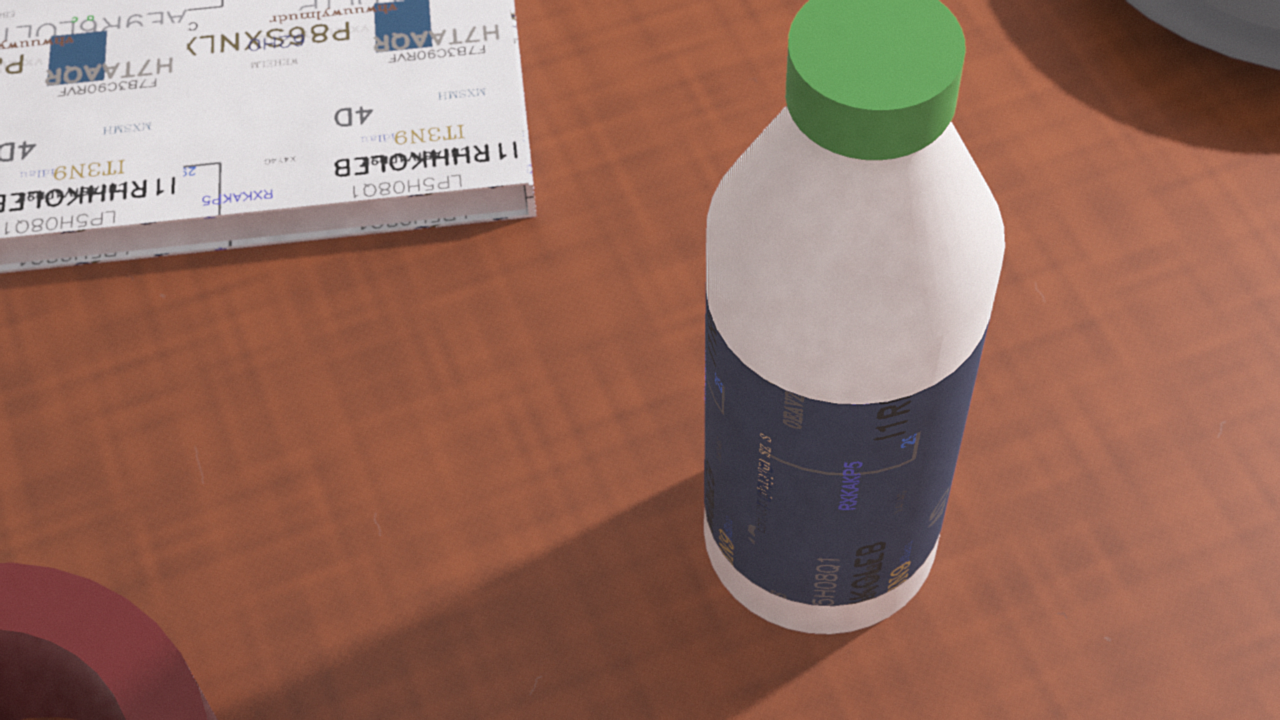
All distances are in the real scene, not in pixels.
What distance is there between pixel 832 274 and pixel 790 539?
3.56 inches

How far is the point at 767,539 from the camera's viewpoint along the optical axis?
0.413 metres

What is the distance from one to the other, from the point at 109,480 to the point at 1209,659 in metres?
0.274

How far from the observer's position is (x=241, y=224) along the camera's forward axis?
1.662 feet

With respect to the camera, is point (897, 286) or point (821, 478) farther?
point (821, 478)

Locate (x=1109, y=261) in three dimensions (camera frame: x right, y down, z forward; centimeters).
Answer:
(12.7, -2.7, 50.2)

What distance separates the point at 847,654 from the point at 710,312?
0.111m

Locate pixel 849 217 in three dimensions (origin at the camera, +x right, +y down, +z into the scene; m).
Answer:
(0.037, -0.025, 0.329)

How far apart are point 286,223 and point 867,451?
8.05 inches

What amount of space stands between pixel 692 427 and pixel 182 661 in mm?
146

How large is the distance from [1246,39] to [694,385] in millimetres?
191

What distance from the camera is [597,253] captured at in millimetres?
507

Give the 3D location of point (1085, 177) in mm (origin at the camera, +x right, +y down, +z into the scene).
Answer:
(124, -51, 518)

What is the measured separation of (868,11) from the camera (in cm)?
32.0

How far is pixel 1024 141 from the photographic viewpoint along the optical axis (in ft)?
1.724

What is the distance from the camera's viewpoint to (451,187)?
502 mm

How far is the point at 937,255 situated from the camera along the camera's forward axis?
1.104 ft

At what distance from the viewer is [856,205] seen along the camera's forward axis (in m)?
0.327

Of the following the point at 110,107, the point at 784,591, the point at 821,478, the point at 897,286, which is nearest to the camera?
the point at 897,286

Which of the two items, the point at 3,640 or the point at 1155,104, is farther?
the point at 1155,104

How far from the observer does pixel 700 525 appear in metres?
0.460

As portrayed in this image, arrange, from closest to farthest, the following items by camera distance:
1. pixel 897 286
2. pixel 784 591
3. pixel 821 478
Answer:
1. pixel 897 286
2. pixel 821 478
3. pixel 784 591
